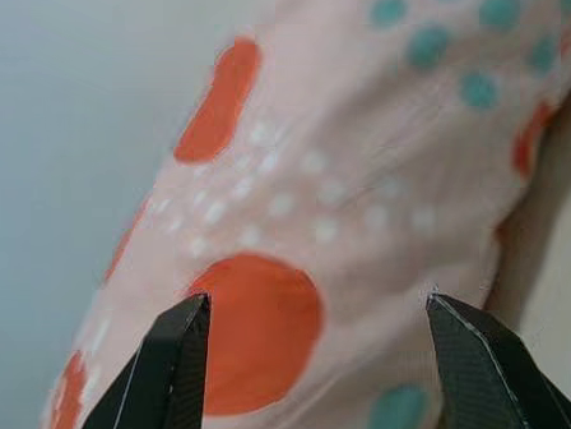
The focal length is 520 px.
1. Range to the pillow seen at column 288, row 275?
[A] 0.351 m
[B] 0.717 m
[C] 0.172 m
C
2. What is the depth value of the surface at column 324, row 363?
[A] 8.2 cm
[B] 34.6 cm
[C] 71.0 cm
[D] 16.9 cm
D
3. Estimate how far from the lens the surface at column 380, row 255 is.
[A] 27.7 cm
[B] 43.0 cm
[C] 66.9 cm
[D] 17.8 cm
D
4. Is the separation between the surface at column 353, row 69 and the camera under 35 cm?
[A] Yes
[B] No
A
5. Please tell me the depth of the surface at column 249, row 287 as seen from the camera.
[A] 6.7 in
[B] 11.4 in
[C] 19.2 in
A
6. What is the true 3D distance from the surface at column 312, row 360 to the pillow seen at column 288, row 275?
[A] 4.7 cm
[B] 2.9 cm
B
